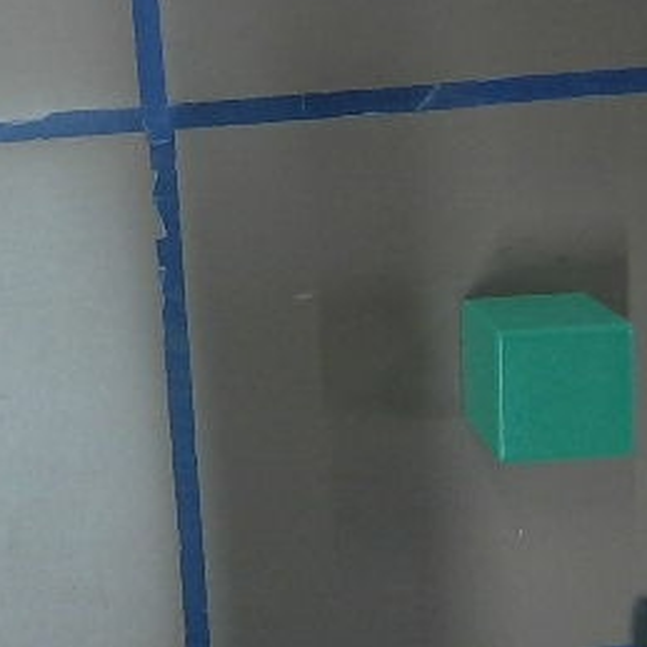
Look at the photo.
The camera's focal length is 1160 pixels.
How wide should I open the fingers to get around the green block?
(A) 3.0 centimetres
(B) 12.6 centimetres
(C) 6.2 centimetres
C
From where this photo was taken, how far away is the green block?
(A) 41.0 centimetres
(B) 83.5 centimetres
A
